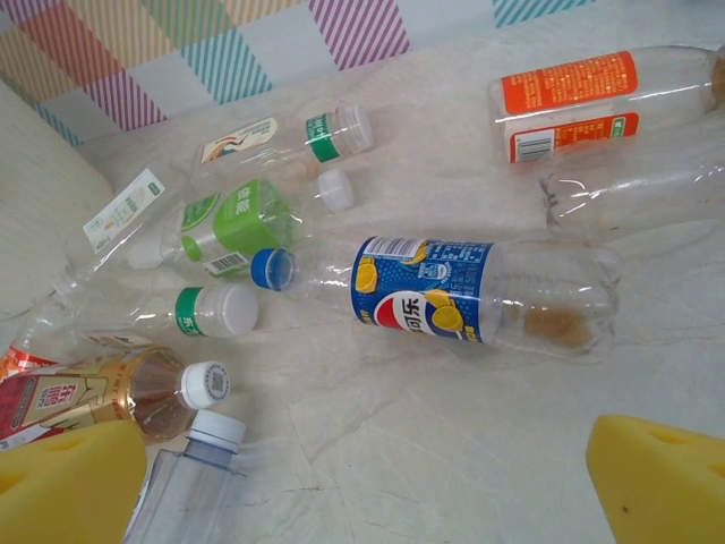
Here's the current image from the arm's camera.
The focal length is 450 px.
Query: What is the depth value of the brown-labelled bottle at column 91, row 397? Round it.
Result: It's roughly 11in from the lens.
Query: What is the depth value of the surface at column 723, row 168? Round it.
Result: It's roughly 9in from the lens.
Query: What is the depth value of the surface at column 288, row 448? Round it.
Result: It's roughly 11in from the lens.
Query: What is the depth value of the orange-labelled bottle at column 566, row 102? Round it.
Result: It's roughly 11in from the lens.
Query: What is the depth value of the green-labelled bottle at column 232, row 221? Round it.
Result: It's roughly 14in from the lens.
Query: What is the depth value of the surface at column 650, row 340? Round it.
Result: It's roughly 9in from the lens.
